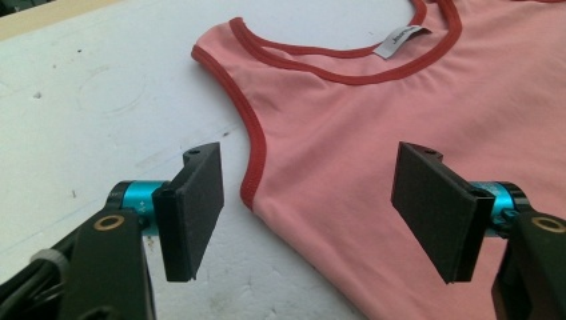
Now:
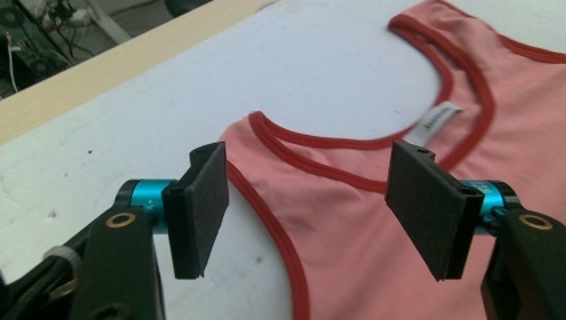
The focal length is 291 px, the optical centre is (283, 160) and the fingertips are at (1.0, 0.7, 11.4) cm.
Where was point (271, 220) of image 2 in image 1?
[239, 97]
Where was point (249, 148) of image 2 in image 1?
[227, 49]
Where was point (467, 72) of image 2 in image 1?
[440, 5]
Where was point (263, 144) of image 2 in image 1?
[241, 45]
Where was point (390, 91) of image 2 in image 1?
[366, 16]
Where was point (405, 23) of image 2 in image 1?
out of view
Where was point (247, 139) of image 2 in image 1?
[226, 39]
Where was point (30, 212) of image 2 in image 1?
[16, 92]
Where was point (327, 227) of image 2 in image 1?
[291, 108]
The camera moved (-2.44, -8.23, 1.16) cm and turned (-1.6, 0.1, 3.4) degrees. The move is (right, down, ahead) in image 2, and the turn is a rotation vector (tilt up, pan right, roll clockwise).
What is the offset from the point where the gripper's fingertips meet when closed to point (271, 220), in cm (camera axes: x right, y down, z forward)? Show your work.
In image 1: (239, 97)
Lens distortion: small
With the camera's turn undone = (239, 97) rotated by (1.6, -0.1, -3.4) degrees = (234, 91)
Parallax in y = 91 - 220 = -129 px
Pixels from centre = 91 - 160 = -69 px
Depth = (focal length * move down - pixels from centre * move ahead) / parallax = (291 * (-8.23) - (-69) * 1.16) / (-129) = (-2394.93 - (-80.04)) / (-129) = -2314.89 / (-129) = 17.9 cm
Right of the camera = (x - centre x) * depth / focal length = (271 - 283) * 17.9 / 291 = -0.7 cm
Down from the camera = (y - centre y) * depth / focal length = (220 - 160) * 17.9 / 291 = 3.7 cm
From the fingertips = (right, down, depth) - fingertips = (-0.7, 3.7, 17.9) - (1.0, 0.7, 11.4) = (-1.7, 3.0, 6.5) cm
Between the fingers? no
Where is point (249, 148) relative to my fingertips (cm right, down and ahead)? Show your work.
In image 1: (227, 49)
Lens distortion: small
With the camera's turn undone = (227, 49) rotated by (1.6, -0.1, -3.4) degrees = (219, 43)
Parallax in y = 43 - 148 = -105 px
Pixels from centre = 43 - 160 = -117 px
Depth = (focal length * move down - pixels from centre * move ahead) / parallax = (291 * (-8.23) - (-117) * 1.16) / (-105) = (-2394.93 - (-135.72)) / (-105) = -2259.21 / (-105) = 21.5 cm
Right of the camera = (x - centre x) * depth / focal length = (249 - 283) * 21.5 / 291 = -2.5 cm
Down from the camera = (y - centre y) * depth / focal length = (148 - 160) * 21.5 / 291 = -0.9 cm
From the fingertips = (right, down, depth) - fingertips = (-2.5, -0.9, 21.5) - (1.0, 0.7, 11.4) = (-3.5, -1.6, 10.1) cm
Between the fingers? no
